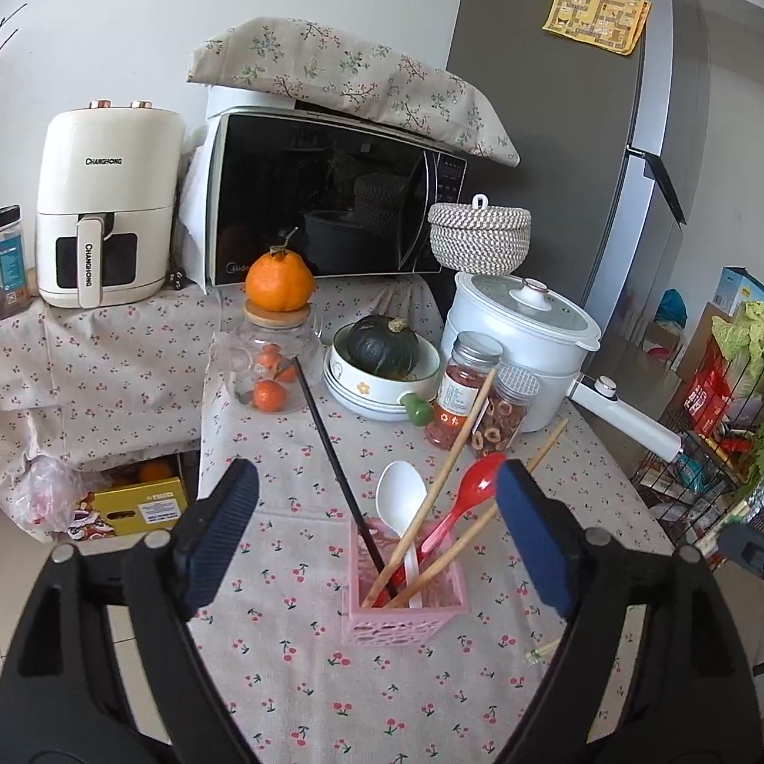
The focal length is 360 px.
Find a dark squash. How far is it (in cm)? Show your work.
Pixel: (383, 353)
Edge pixels: (346, 338), (419, 354)
Apparent size = sqrt((419 - 346)^2 + (354 - 338)^2) = 75 px
Actual size: about 9.7 cm
Depth = focal length * actual size / apparent size = 360 * 9.7 / 75 = 46.6 cm
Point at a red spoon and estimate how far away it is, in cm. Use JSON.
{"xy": [471, 488], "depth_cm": 24.2}
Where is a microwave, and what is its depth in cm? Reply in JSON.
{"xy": [327, 194], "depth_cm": 48.5}
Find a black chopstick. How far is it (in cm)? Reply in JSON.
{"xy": [333, 459], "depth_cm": 23.0}
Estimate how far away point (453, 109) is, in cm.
48.1
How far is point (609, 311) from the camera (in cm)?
59.9
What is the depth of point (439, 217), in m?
0.496
